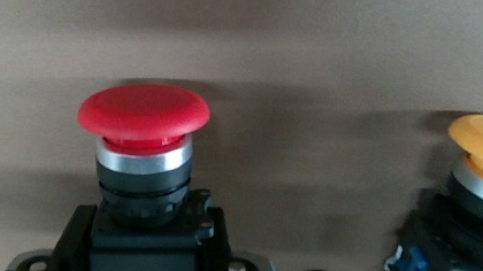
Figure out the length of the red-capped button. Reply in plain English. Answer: At its longest, the red-capped button measures roughly 39 millimeters.
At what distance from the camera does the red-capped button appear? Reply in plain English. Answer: The depth of the red-capped button is 127 millimeters.
